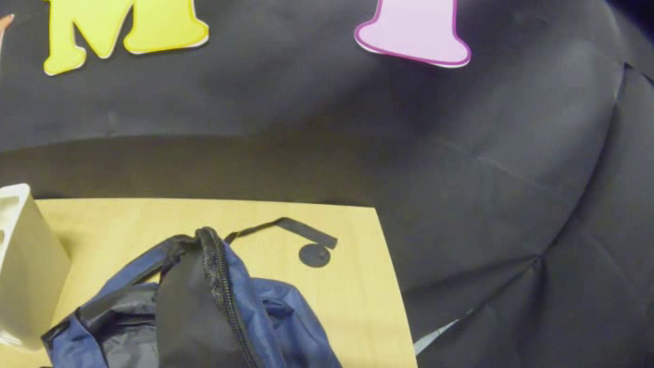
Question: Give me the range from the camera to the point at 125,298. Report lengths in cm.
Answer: 32.6 centimeters

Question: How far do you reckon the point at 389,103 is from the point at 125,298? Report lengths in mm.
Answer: 520 millimeters

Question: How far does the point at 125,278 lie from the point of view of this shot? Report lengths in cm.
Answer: 39.9 centimeters

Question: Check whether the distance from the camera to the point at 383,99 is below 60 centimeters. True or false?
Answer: true

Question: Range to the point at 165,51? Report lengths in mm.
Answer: 406 millimeters

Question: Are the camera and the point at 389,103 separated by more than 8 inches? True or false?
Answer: true

